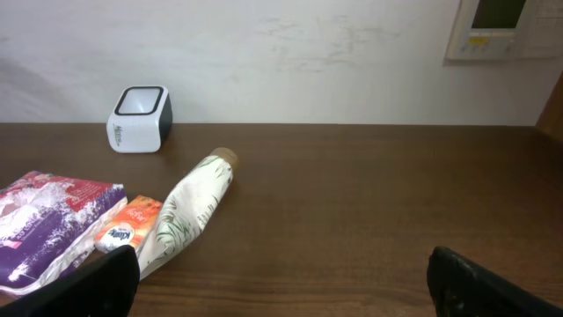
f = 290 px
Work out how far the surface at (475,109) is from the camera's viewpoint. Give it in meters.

0.613 meters or so.

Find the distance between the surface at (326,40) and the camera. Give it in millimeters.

550 millimeters, roughly.

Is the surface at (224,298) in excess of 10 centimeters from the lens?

Yes

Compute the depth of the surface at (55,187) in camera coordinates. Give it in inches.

Roughly 12.5 inches from the viewpoint.

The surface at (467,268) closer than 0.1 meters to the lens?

Yes

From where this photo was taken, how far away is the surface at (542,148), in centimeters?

Maybe 53.7 centimeters.

